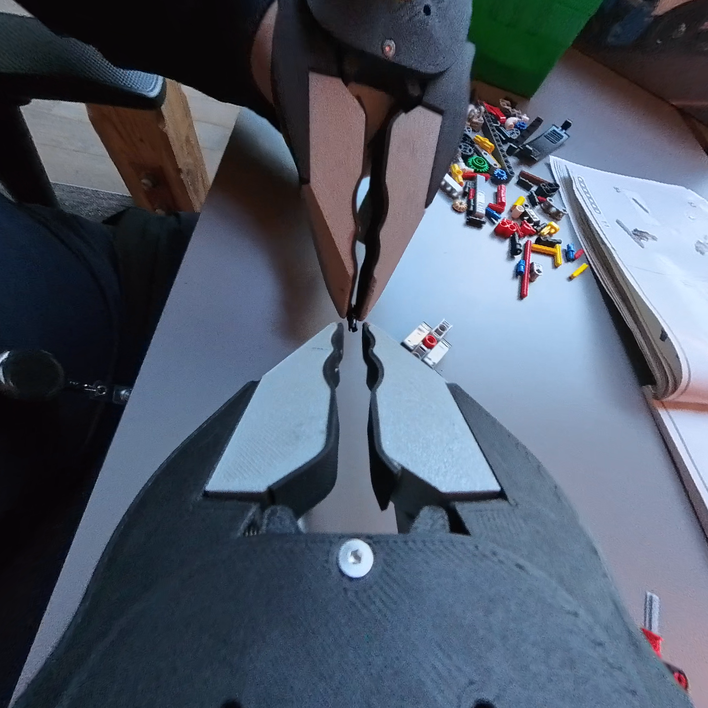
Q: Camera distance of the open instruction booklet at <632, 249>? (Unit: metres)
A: 0.264 m
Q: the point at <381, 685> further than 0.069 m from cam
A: no
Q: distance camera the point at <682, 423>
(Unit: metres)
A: 0.205 m
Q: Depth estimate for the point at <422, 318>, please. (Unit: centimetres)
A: 20.7 cm
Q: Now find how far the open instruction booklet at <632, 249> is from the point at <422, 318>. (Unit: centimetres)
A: 21.8 cm
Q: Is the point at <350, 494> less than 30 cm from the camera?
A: yes
